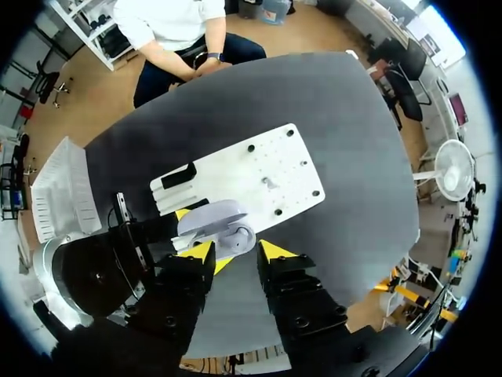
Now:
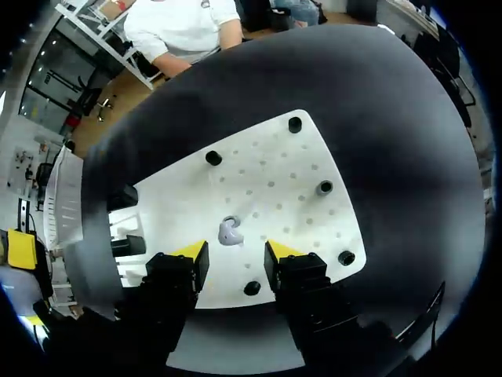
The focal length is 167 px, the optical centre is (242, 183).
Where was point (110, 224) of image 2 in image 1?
[156, 200]
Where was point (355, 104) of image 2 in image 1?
[319, 121]
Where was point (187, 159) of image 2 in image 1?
[232, 147]
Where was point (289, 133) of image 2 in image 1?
[287, 136]
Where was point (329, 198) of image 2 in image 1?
[306, 167]
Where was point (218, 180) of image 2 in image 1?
[254, 162]
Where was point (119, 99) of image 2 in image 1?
[77, 82]
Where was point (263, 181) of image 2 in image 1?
[277, 160]
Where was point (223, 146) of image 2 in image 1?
[254, 141]
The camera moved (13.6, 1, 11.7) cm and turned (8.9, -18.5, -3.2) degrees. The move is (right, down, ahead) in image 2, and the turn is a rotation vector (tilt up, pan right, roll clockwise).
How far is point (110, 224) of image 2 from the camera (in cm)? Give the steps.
Same point in image 1: (156, 200)
Lens distortion: too large to triangulate
Estimated depth ≈ 18.8 cm
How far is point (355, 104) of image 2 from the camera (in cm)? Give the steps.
Same point in image 1: (319, 121)
Lens distortion: too large to triangulate
Estimated depth ≈ 13.4 cm
